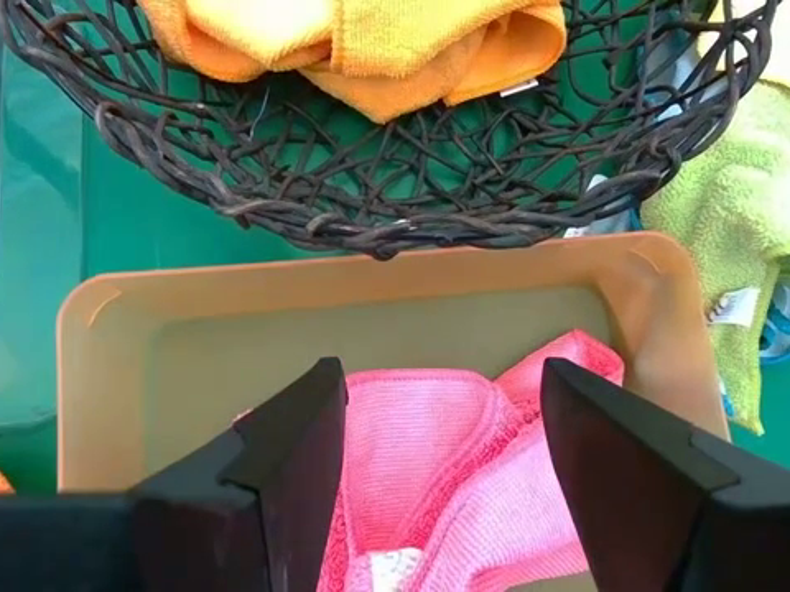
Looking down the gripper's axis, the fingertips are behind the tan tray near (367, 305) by 6.3 inches.
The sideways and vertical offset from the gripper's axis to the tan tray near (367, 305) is 1.0 inches left and 1.8 inches down.
